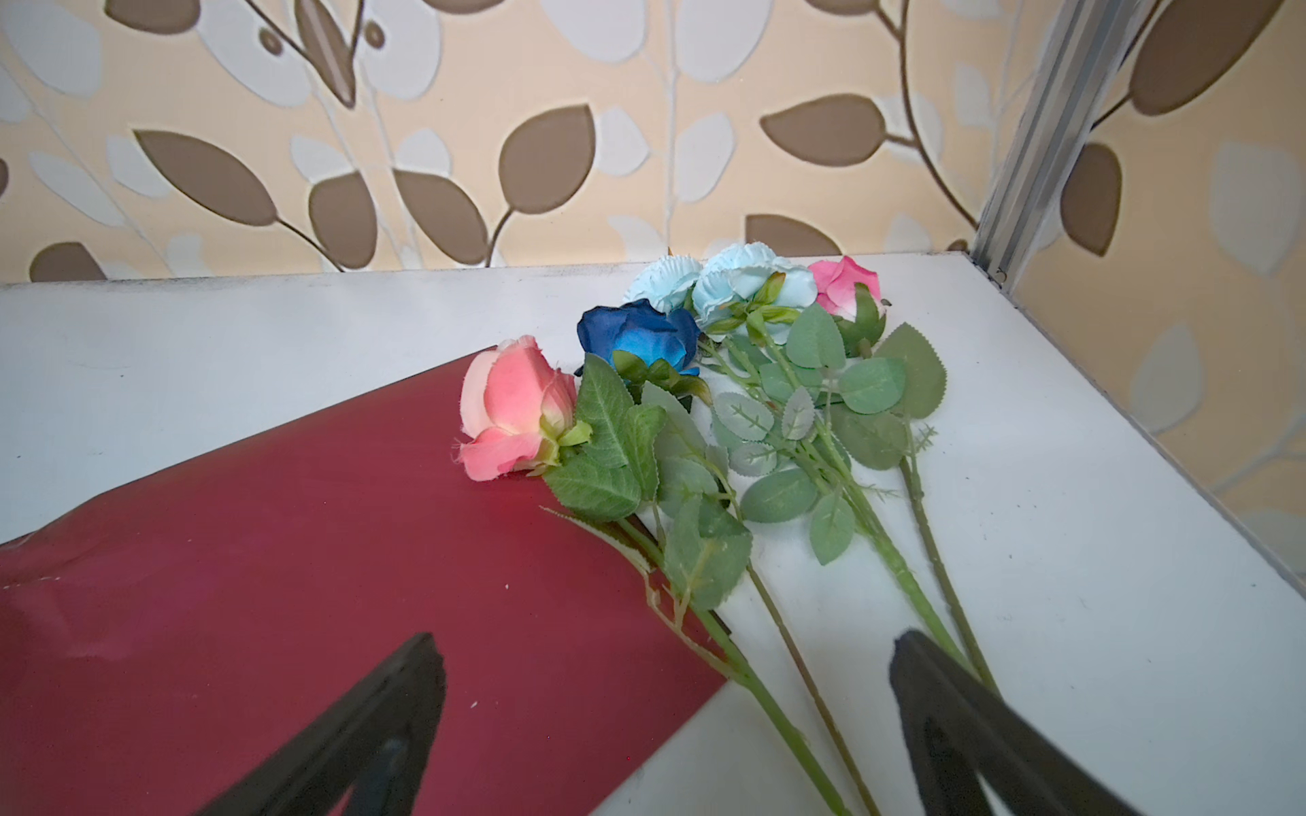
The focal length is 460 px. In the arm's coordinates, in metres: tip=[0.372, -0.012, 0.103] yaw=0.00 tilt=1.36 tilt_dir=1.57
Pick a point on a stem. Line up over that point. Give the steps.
Stem: at (845, 755)
Going straight down, the gripper lands at: (670, 789)
Error right in the picture: about 0.060 m
Error up in the picture: about 0.007 m
Picture right, in the arm's axes = (cos(yaw), sin(yaw)) = (cos(0.00), sin(0.00)) = (1.000, 0.000)
Picture up, in the arm's axes = (-sin(yaw), cos(yaw)) = (0.000, 1.000)
Move = error right * picture right + error up * picture up = 0.060 * (1.000, 0.000) + 0.007 * (0.000, 1.000) = (0.060, 0.007) m
New position = tip + move = (0.372, -0.012) + (0.060, 0.007) = (0.432, -0.005) m
Length of the move = sqrt(0.060^2 + 0.007^2) = 0.060 m
Lined up already (within 0.02 m)? 0.060 >= 0.02, so no
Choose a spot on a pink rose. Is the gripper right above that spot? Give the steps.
Pink rose: at (519, 398)
Going straight down, the gripper lands at: (670, 789)
Error right in the picture: about -0.073 m
Error up in the picture: about 0.139 m
Picture right, in the arm's axes = (cos(yaw), sin(yaw)) = (cos(0.00), sin(0.00)) = (1.000, 0.000)
Picture up, in the arm's axes = (-sin(yaw), cos(yaw)) = (0.000, 1.000)
Move = error right * picture right + error up * picture up = -0.073 * (1.000, 0.000) + 0.139 * (0.000, 1.000) = (-0.073, 0.139) m
New position = tip + move = (0.372, -0.012) + (-0.073, 0.139) = (0.299, 0.127) m
Length of the move = sqrt((-0.073)^2 + 0.139^2) = 0.157 m
Lined up (within 0.02 m)? 0.157 >= 0.02, so no
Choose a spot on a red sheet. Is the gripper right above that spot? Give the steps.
Red sheet: at (215, 596)
Going straight down, the gripper lands at: (670, 789)
Error right in the picture: about -0.205 m
Error up in the picture: about 0.069 m
Picture right, in the arm's axes = (cos(yaw), sin(yaw)) = (cos(0.00), sin(0.00)) = (1.000, 0.000)
Picture up, in the arm's axes = (-sin(yaw), cos(yaw)) = (0.000, 1.000)
Move = error right * picture right + error up * picture up = -0.205 * (1.000, 0.000) + 0.069 * (0.000, 1.000) = (-0.205, 0.069) m
New position = tip + move = (0.372, -0.012) + (-0.205, 0.069) = (0.167, 0.057) m
Length of the move = sqrt((-0.205)^2 + 0.069^2) = 0.216 m
Lined up (within 0.02 m)? 0.216 >= 0.02, so no
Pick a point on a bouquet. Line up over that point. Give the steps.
Bouquet: at (823, 392)
Going straight down, the gripper lands at: (670, 789)
Error right in the picture: about 0.092 m
Error up in the picture: about 0.165 m
Picture right, in the arm's axes = (cos(yaw), sin(yaw)) = (cos(0.00), sin(0.00)) = (1.000, 0.000)
Picture up, in the arm's axes = (-sin(yaw), cos(yaw)) = (0.000, 1.000)
Move = error right * picture right + error up * picture up = 0.092 * (1.000, 0.000) + 0.165 * (0.000, 1.000) = (0.092, 0.165) m
New position = tip + move = (0.372, -0.012) + (0.092, 0.165) = (0.464, 0.153) m
Length of the move = sqrt(0.092^2 + 0.165^2) = 0.189 m
Lined up already (within 0.02 m)? 0.189 >= 0.02, so no
